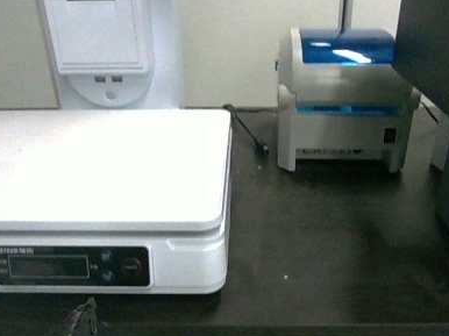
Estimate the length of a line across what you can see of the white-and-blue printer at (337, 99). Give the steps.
True span ≈ 18.7 cm
Opposite edges: (278, 99), (419, 101)
Apparent span = √((419 - 278)² + (101 - 99)²) = 141 px
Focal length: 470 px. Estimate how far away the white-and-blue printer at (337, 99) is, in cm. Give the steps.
Depth = focal length × true span / apparent span = 470 × 18.7 / 141 = 62.3 cm
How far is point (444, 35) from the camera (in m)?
0.391
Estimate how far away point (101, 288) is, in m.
0.397
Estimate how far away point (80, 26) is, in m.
0.606
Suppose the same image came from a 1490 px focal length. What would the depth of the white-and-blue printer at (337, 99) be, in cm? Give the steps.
Depth = focal length × true span / apparent span = 1490 × 18.7 / 141 = 197.6 cm
